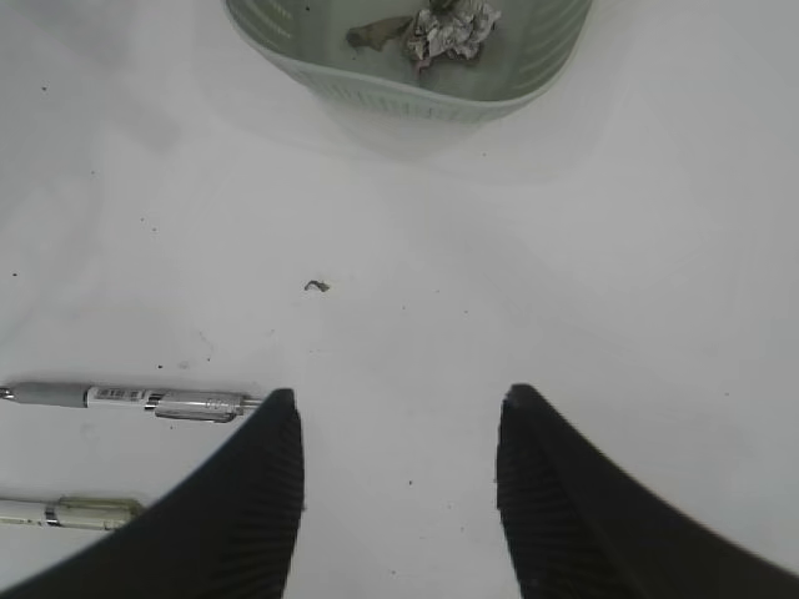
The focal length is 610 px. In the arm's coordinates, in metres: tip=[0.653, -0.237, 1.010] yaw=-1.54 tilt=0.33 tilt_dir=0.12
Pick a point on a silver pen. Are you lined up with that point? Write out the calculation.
Silver pen: pixel (212, 406)
Going straight down, the gripper lands at: (400, 284)
Error right in the image ≈ -0.102 m
Error up in the image ≈ -0.065 m
Image right, in the arm's axes = (cos(yaw), sin(yaw)) = (cos(-1.54), sin(-1.54)) = (0.031, -1.000)
Image up, in the arm's axes = (-sin(yaw), cos(yaw)) = (1.000, 0.031)
Move = error right * image right + error up * image up = -0.102 * (0.031, -1.000) + (-0.065) * (1.000, 0.031) = (-0.068, 0.100) m
Goal = tip + move = (0.653, -0.237) + (-0.068, 0.100) = (0.585, -0.137) m
Length of the move = sqrt((-0.068)^2 + 0.100^2) = 0.121 m
Lined up (within 0.02 m)? 0.121 >= 0.02, so no
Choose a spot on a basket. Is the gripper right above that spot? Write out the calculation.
Basket: pixel (301, 34)
Going straight down, the gripper lands at: (400, 284)
Error right in the image ≈ -0.054 m
Error up in the image ≈ 0.136 m
Image right, in the arm's axes = (cos(yaw), sin(yaw)) = (cos(-1.54), sin(-1.54)) = (0.031, -1.000)
Image up, in the arm's axes = (-sin(yaw), cos(yaw)) = (1.000, 0.031)
Move = error right * image right + error up * image up = -0.054 * (0.031, -1.000) + 0.136 * (1.000, 0.031) = (0.134, 0.058) m
Goal = tip + move = (0.653, -0.237) + (0.134, 0.058) = (0.787, -0.179) m
Length of the move = sqrt(0.134^2 + 0.058^2) = 0.146 m
Lined up (within 0.02 m)? 0.146 >= 0.02, so no
